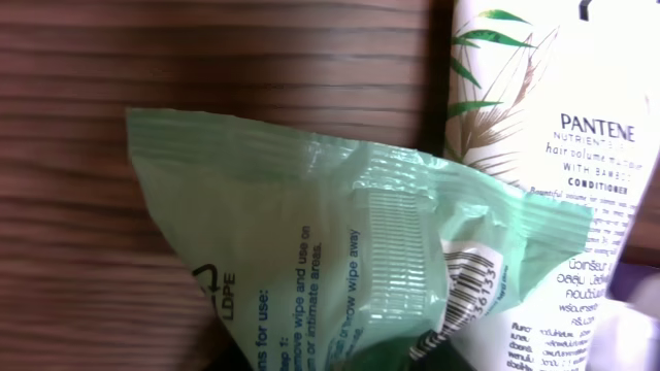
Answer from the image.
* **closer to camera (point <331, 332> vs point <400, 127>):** point <331, 332>
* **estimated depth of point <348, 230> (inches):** 2.5
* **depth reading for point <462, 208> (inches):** 3.0
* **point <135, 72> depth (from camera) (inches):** 3.4
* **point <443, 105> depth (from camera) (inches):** 4.0
